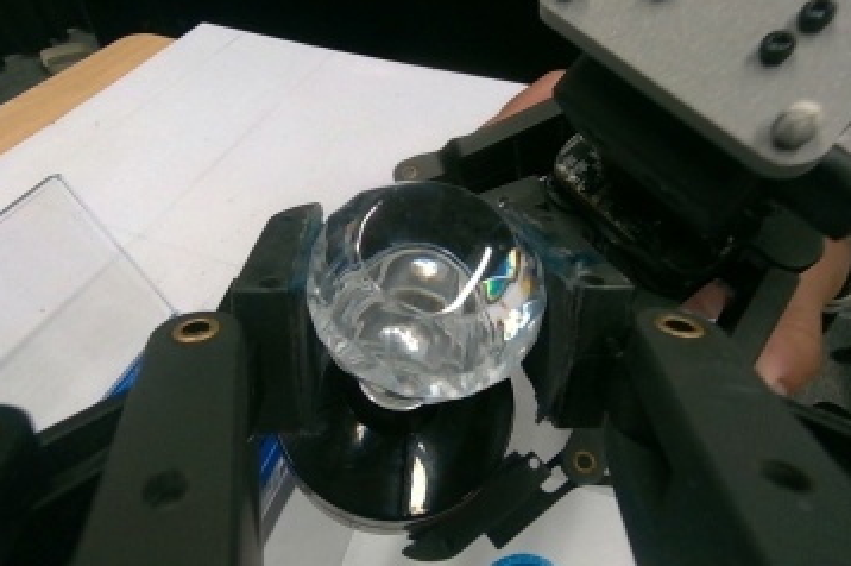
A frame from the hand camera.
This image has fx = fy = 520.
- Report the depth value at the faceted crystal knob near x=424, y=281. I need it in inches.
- About 3.5 in
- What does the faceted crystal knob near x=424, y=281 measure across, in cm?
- About 4.0 cm
